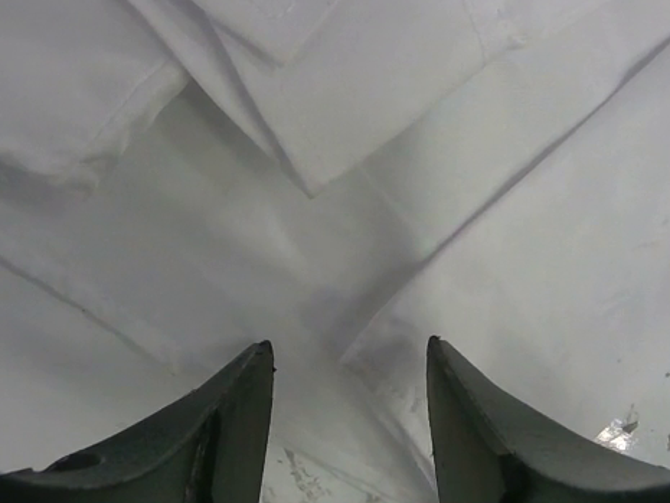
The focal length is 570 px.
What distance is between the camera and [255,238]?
149mm

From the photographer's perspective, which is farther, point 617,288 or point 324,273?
point 617,288

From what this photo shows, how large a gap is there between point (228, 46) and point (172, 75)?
0.041ft

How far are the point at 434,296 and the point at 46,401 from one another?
113mm

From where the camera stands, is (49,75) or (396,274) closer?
(49,75)

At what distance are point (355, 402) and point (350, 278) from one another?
43 mm

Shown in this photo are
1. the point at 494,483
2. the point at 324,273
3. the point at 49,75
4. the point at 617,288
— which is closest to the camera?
the point at 494,483

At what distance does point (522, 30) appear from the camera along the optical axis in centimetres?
12.2

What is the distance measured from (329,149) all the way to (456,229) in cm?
5.7

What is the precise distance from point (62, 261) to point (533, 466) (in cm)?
12.1

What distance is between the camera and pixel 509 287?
0.170m

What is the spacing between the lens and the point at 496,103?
0.149 metres

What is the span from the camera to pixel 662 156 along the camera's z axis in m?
0.164

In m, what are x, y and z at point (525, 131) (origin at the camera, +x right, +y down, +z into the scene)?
(0.052, -0.032, 0.154)

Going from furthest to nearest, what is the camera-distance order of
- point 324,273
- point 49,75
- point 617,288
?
point 617,288, point 324,273, point 49,75

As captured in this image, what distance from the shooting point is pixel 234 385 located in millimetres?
106

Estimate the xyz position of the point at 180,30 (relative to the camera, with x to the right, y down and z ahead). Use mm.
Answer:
(-28, -40, 106)

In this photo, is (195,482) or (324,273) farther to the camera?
(324,273)

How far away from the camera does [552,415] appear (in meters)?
0.193

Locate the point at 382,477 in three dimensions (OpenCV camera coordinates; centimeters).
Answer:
(1.6, 7.7, 18.8)

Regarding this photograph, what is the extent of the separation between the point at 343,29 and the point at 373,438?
0.126 meters

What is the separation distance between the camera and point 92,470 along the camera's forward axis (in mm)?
68

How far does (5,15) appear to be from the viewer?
109mm
